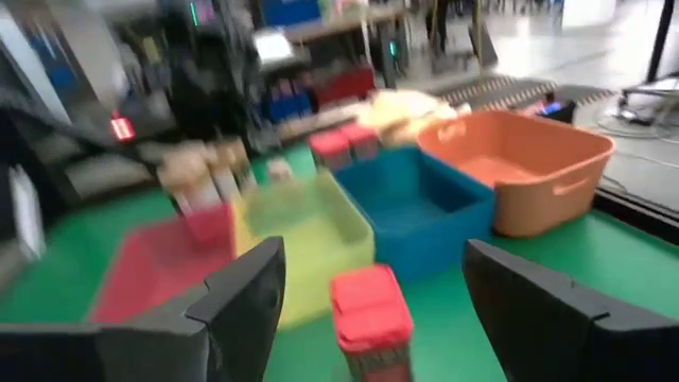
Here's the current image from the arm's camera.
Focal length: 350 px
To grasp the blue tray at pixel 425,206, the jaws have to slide right.
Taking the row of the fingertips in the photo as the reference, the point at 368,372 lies below it.
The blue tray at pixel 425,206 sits 45.5 centimeters from the camera.
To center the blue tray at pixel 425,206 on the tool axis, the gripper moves 9.8 centimeters right and 12.1 centimeters down.
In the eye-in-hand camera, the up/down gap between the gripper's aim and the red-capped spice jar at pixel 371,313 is 9.4 centimeters down.
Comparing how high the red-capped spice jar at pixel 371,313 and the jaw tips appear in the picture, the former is lower.
